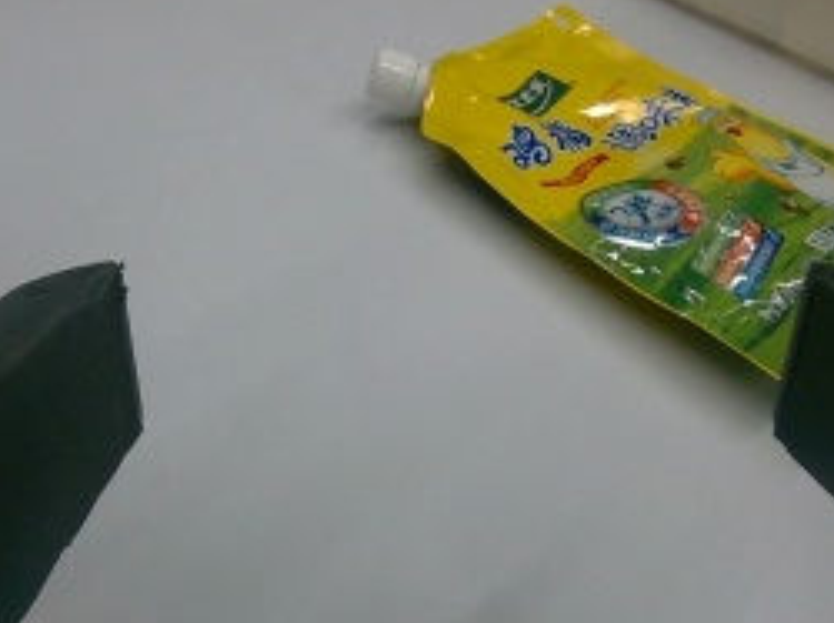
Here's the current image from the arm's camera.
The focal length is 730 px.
**Planning a pinch grasp: is the white cap narrower than the 0.041 m finger gap? Answer in JSON.**
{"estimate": true}

**Say the depth of the yellow sauce pouch. (in m) Answer in JSON.**
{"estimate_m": 0.257}

